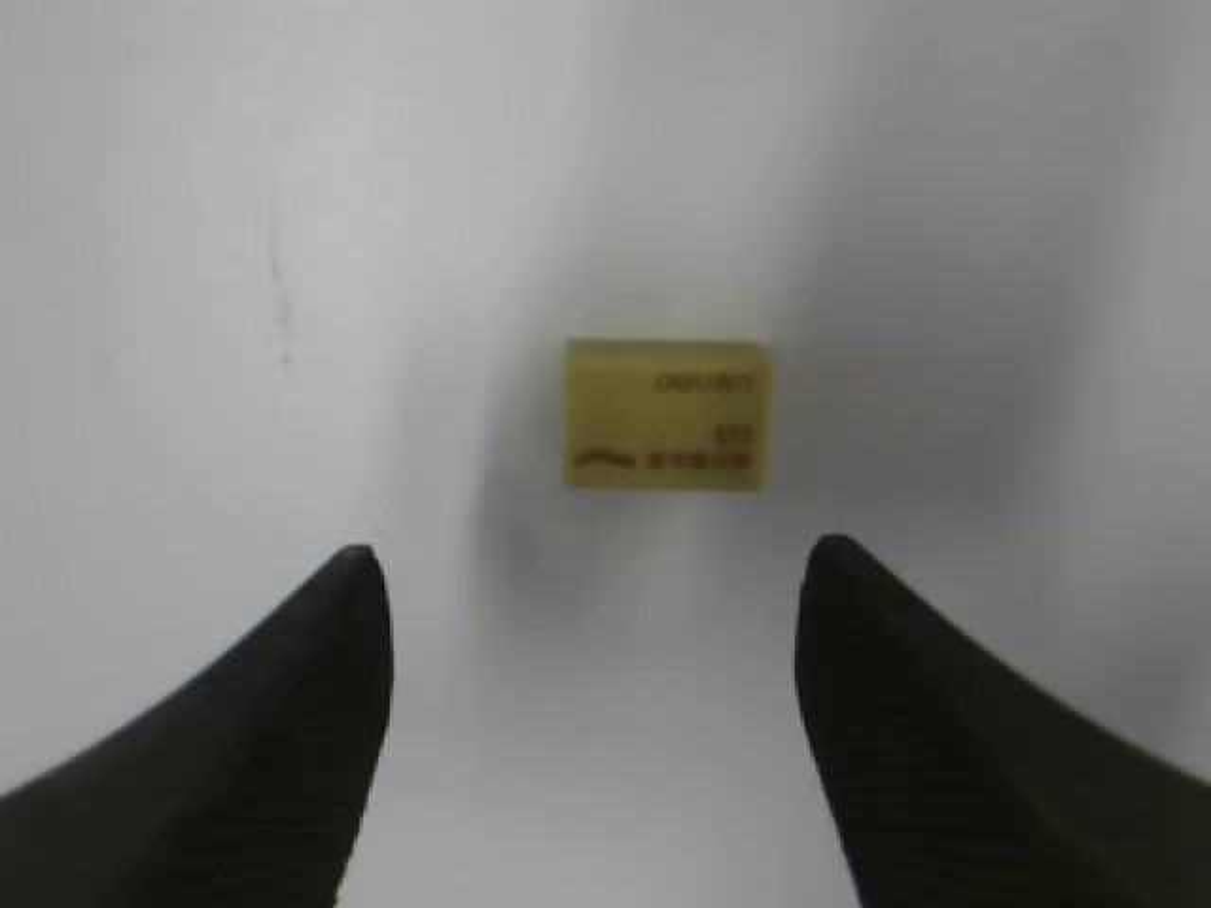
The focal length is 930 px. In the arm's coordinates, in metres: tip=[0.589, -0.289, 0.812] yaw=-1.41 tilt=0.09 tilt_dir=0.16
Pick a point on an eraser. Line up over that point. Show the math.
Eraser: at (666, 415)
Spot straight below the gripper: (596, 508)
Error right in the picture: about 0.010 m
Error up in the picture: about 0.020 m
Picture right, in the arm's axes = (cos(yaw), sin(yaw)) = (cos(-1.41), sin(-1.41)) = (0.160, -0.987)
Picture up, in the arm's axes = (-sin(yaw), cos(yaw)) = (0.987, 0.160)
Move = error right * picture right + error up * picture up = 0.010 * (0.160, -0.987) + 0.020 * (0.987, 0.160) = (0.021, -0.007) m
Goal = tip + move = (0.589, -0.289) + (0.021, -0.007) = (0.610, -0.296) m
Length of the move = sqrt(0.021^2 + (-0.007)^2) = 0.022 m
Lined up before the move (within 0.02 m)? 0.022 >= 0.02, so no
